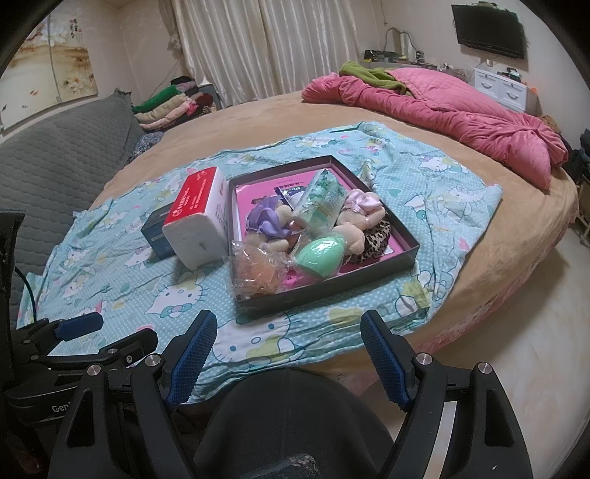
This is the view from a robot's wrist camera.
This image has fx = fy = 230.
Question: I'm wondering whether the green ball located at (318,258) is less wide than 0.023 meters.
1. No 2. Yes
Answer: 1. No

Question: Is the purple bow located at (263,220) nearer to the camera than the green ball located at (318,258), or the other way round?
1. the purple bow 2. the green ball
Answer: 2. the green ball

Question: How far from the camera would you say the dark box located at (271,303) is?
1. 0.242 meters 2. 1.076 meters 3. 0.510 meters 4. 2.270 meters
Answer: 1. 0.242 meters

